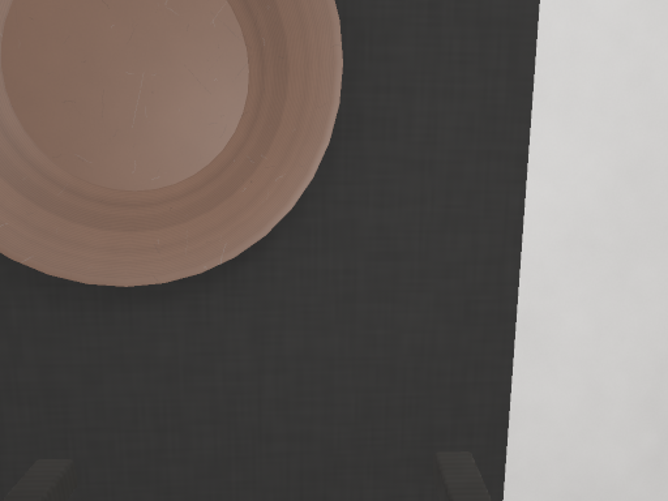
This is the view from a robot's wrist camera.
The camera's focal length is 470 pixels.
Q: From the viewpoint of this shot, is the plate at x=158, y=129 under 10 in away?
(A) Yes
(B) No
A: A
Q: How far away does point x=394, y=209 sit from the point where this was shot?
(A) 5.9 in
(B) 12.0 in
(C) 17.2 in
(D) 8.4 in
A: D
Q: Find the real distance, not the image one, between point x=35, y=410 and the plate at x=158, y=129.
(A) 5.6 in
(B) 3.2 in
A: A
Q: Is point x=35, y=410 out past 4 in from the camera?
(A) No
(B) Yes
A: B
